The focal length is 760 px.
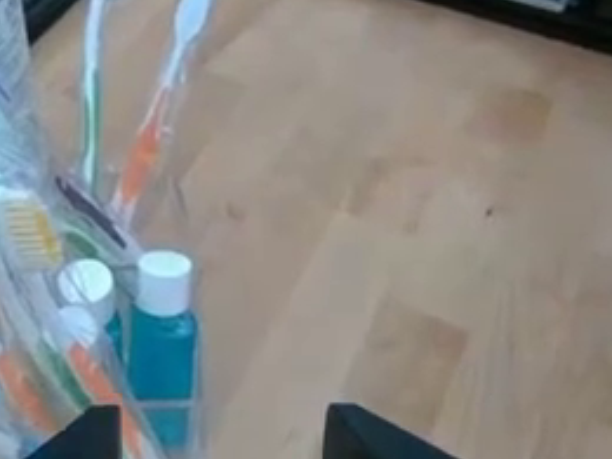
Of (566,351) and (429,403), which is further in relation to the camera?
(566,351)

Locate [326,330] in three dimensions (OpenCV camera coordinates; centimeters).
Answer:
(0.9, 5.4, 41.4)

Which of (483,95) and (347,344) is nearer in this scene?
(347,344)

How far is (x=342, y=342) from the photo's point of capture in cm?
41.1

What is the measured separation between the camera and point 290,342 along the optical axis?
40.6 centimetres

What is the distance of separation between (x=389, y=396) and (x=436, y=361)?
0.114 ft

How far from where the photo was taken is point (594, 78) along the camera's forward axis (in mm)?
585

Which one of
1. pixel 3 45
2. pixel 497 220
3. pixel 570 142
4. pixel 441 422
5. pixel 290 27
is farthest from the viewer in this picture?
pixel 290 27

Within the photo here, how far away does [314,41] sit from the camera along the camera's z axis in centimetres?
57.7

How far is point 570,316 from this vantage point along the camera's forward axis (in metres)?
0.444

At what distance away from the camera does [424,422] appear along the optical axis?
0.388 metres

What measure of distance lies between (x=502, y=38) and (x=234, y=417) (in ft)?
1.203

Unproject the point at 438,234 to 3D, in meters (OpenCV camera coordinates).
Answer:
(0.074, 0.004, 0.470)

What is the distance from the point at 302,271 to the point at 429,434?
0.369 feet

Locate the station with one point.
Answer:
(92, 375)

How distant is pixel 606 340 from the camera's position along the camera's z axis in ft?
1.437

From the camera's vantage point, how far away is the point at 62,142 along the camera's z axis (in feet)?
1.567

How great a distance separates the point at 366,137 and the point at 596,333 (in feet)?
0.591
